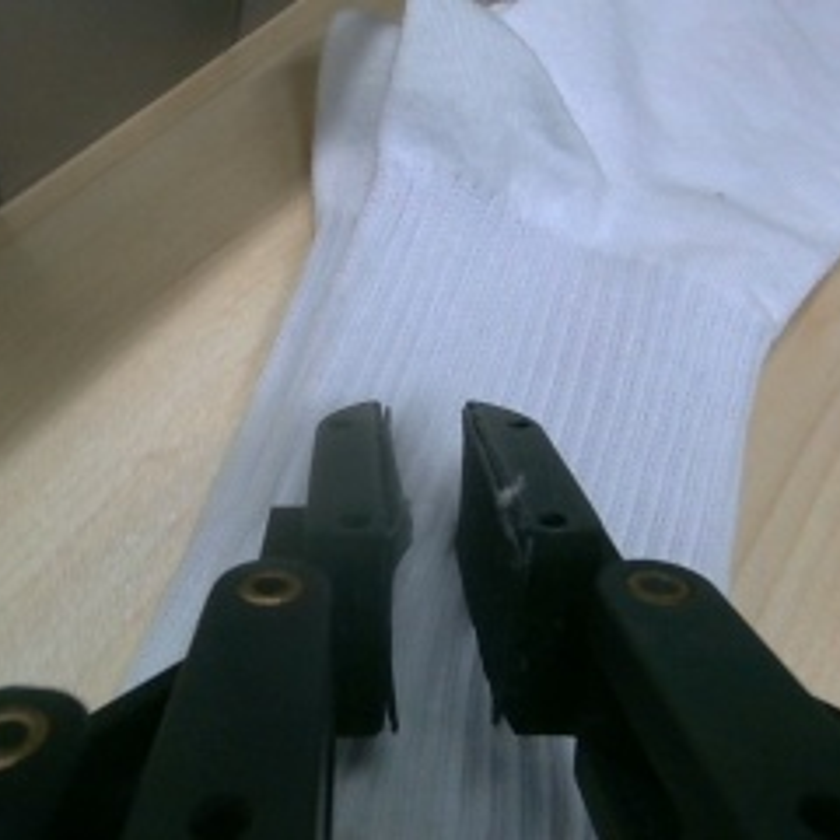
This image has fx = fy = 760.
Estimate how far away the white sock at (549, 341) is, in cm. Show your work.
Physical size: about 8.0 cm
Endpoints: (324, 210), (739, 451)
Size in the image = sqrt((739 - 324)^2 + (451 - 210)^2) = 480 px
Depth = focal length * physical size / size in the image = 760 * 8.0 / 480 = 12.7 cm
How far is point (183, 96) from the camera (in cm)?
14.4
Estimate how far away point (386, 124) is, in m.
0.141
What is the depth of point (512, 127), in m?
0.150
